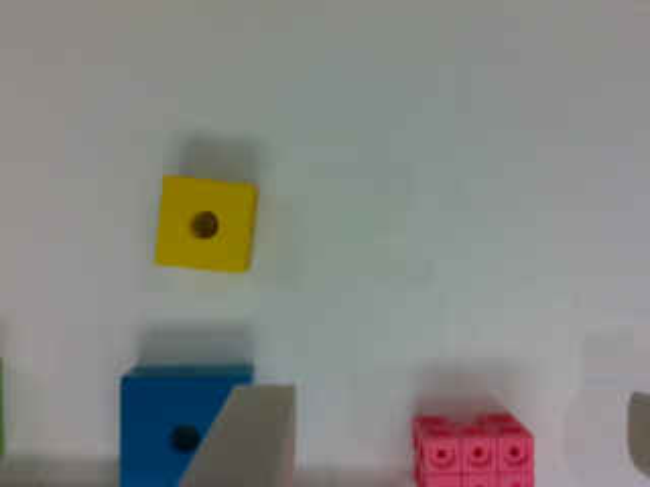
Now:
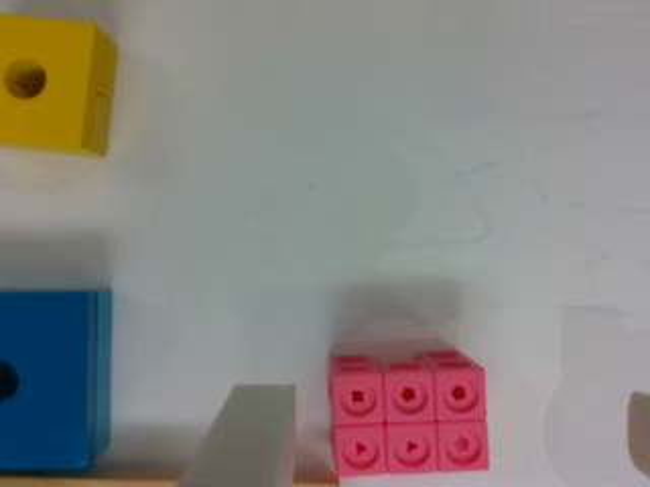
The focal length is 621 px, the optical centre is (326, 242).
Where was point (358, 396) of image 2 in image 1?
[442, 453]
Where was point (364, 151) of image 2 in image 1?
[440, 264]
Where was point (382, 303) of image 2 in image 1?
[453, 377]
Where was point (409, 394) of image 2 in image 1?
[478, 452]
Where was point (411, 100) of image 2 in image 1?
[475, 226]
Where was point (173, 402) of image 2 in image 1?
[299, 449]
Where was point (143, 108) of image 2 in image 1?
[277, 233]
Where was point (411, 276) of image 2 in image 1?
[474, 358]
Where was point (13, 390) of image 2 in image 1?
[195, 445]
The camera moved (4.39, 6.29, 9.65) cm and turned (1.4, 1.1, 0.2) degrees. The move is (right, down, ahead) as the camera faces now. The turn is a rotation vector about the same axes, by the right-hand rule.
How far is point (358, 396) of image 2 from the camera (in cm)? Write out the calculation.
Same point in image 1: (442, 453)
Lens distortion: small
With the camera's turn undone = (442, 453) rotated by (-1.4, -1.1, -0.2) degrees = (431, 469)
Disparity in x = 431 - 358 = 73 px
Pixels from centre = 431 - 326 = 105 px
Depth = (focal length * move right - pixels from centre * move ahead) / disparity = (621 * 4.39 - 105 * 9.65) / 73 = (2726.19 - 1013.25) / 73 = 1712.94 / 73 = 23.5 cm
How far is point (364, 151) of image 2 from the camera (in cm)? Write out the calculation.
Same point in image 1: (440, 264)
Lens distortion: small
With the camera's turn undone = (440, 264) rotated by (-1.4, -1.1, -0.2) degrees = (428, 279)
Disparity in y = 279 - 151 = 128 px
Pixels from centre = 279 - 242 = 37 px
Depth = (focal length * move down - pixels from centre * move ahead) / disparity = (621 * 6.29 - 37 * 9.65) / 128 = (3906.09 - 357.05) / 128 = 3549.04 / 128 = 27.7 cm
